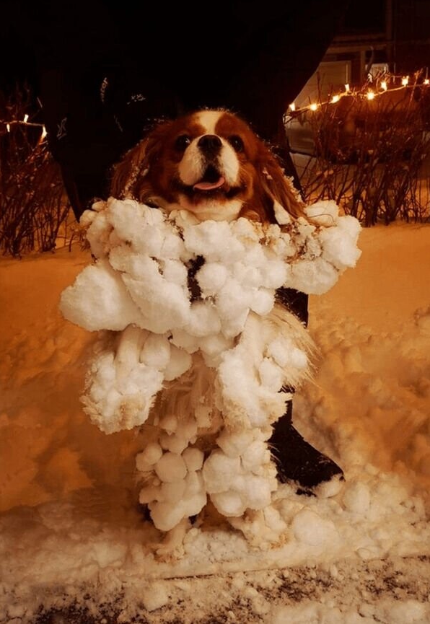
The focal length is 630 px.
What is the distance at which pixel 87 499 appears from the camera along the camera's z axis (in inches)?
85.4

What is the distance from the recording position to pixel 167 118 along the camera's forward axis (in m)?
1.75

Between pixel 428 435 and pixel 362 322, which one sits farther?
pixel 362 322

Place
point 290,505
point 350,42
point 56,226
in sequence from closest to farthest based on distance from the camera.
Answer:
point 290,505 < point 56,226 < point 350,42

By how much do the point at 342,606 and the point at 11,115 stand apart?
14.1ft

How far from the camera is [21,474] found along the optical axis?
2.30 metres

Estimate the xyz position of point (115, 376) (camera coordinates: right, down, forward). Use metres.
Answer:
(-0.24, 0.15, 1.50)

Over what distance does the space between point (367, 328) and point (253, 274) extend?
1723mm

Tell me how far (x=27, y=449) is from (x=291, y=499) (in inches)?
40.4

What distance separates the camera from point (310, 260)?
1600 millimetres

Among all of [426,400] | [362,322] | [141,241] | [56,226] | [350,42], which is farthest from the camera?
[350,42]

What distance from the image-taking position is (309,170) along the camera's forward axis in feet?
17.8

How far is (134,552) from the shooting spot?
1.89 metres

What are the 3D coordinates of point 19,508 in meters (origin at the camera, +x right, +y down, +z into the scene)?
(-0.65, 0.66, 2.12)

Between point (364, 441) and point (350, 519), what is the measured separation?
39 cm

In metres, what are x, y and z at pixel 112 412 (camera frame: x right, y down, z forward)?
(-0.24, 0.24, 1.48)

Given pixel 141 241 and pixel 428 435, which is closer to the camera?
pixel 141 241

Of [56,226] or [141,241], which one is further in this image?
[56,226]

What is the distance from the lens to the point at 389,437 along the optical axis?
7.77ft

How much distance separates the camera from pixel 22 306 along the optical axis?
11.8ft

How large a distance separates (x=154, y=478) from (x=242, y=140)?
964 millimetres

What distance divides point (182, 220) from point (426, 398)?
58.9 inches

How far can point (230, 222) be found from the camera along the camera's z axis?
5.08 feet
